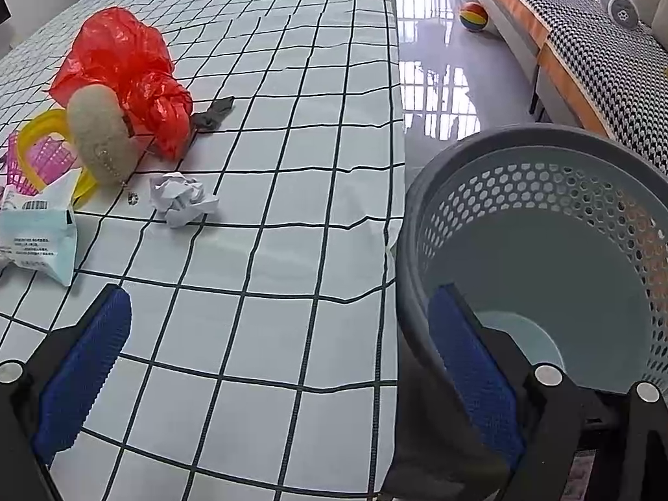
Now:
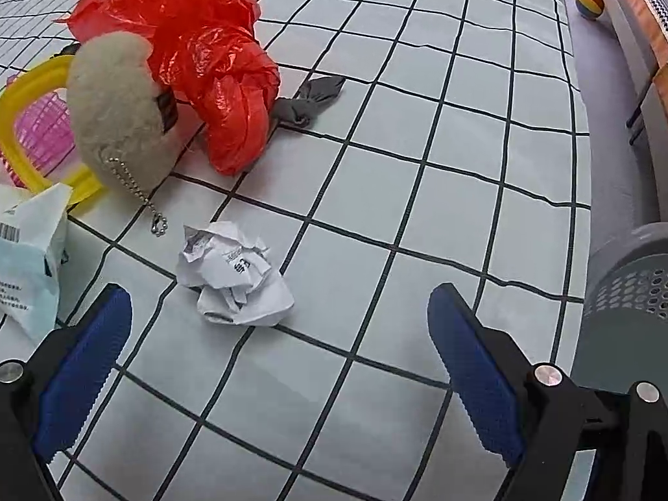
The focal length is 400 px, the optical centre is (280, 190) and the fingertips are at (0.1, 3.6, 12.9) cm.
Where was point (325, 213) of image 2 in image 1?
[233, 166]
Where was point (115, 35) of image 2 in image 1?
[92, 86]
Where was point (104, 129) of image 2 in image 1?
[95, 135]
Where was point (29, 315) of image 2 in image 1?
[55, 258]
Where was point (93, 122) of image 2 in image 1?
[88, 132]
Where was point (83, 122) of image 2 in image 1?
[81, 133]
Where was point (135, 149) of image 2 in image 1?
[115, 146]
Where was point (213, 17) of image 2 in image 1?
[148, 68]
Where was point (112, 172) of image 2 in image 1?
[102, 163]
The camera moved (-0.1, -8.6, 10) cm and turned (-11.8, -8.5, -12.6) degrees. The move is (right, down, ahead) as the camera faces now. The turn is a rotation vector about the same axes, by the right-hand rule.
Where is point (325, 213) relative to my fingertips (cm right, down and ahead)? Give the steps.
In image 1: (233, 166)
Lens distortion: small
Without the rotation = (233, 166) rotated by (11.8, 8.5, 12.6) degrees = (307, 78)
Disparity in y = 78 - 213 = -135 px
Pixels from centre = 78 - 190 = -112 px
Depth = (focal length · move down - pixels from centre · move ahead) / disparity = (400 · (-8.6) - (-112) · 10) / (-135) = (-3440 - (-1120)) / (-135) = -2320 / (-135) = 17.2 cm
Right of the camera = (x - centre x) · depth / focal length = (325 - 280) · 17.2 / 400 = 1.9 cm
Down from the camera = (y - centre y) · depth / focal length = (213 - 190) · 17.2 / 400 = 1.0 cm
From the fingertips = (right, down, depth) - fingertips = (1.9, 1.0, 17.2) - (0.1, 3.6, 12.9) = (1.8, -2.6, 4.3) cm
Between the fingers? no
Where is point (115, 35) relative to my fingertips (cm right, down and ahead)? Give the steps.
In image 1: (92, 86)
Lens distortion: too large to triangulate
Depth ≈ 15.2 cm
Right of the camera ≈ -7.1 cm
Down from the camera ≈ -6.7 cm
From the fingertips = (right, down, depth) - fingertips = (-7.1, -6.7, 15.2) - (0.1, 3.6, 12.9) = (-7.2, -10.3, 2.3) cm
Between the fingers? no
